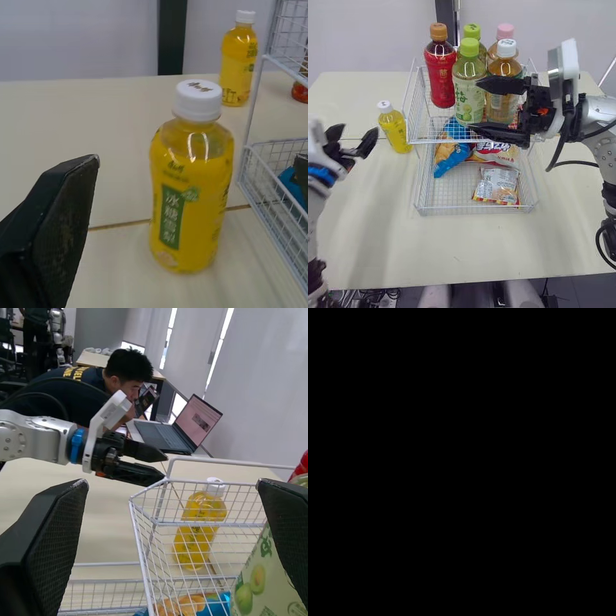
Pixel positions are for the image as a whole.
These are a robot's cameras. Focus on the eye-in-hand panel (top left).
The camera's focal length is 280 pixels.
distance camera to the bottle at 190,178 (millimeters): 175
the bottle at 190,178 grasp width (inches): 2.1
